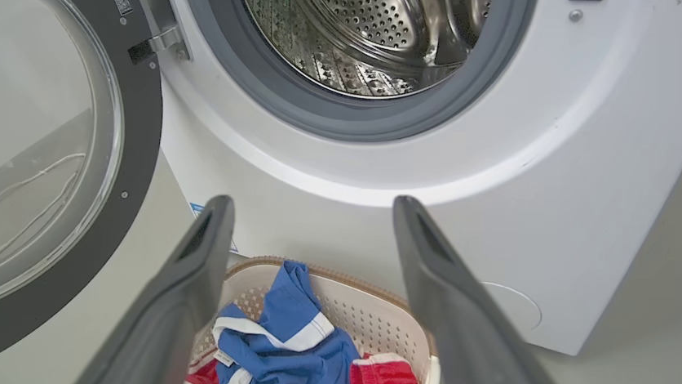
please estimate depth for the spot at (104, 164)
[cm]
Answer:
43.2 cm
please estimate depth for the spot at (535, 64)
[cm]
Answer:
34.3 cm
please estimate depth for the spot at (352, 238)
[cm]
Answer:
55.7 cm
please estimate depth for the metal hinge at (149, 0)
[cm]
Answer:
42.5 cm
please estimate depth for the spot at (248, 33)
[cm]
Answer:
48.5 cm
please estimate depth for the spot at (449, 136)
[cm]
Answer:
41.7 cm
